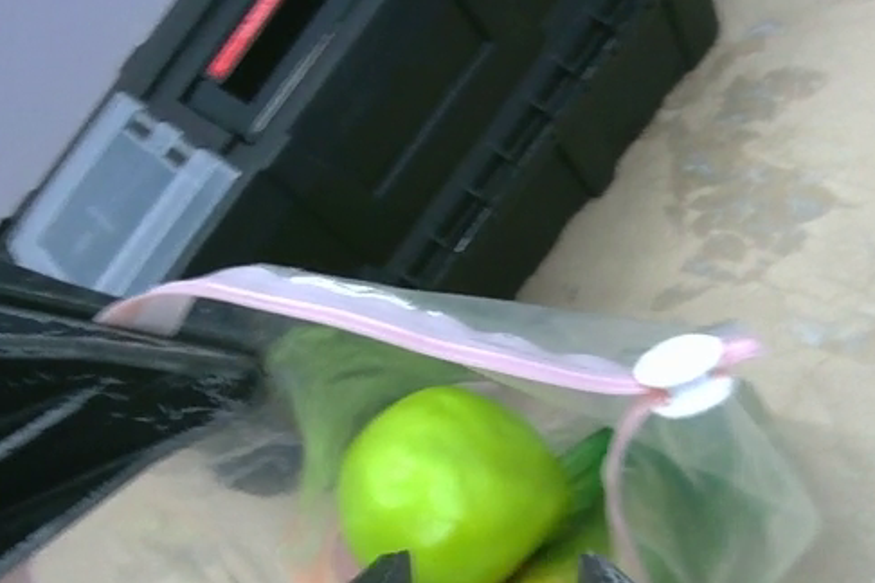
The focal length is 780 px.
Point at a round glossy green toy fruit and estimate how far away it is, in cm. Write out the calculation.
Position in the image: (451, 479)
Opposite edges: (372, 421), (517, 566)
Size in pixels = √((517 - 372)² + (566 - 421)²) = 205 px
Real size ≈ 6.7 cm
Distance = focal length · real size / size in pixels = 780 · 6.7 / 205 = 25.5 cm
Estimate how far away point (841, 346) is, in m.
0.40
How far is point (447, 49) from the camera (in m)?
0.36
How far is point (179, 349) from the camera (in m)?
0.16
